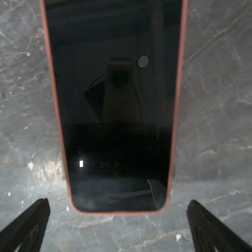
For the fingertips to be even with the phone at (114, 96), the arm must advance 0.030 meters.
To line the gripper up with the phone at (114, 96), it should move 0.001 meters left and 0.061 meters up.
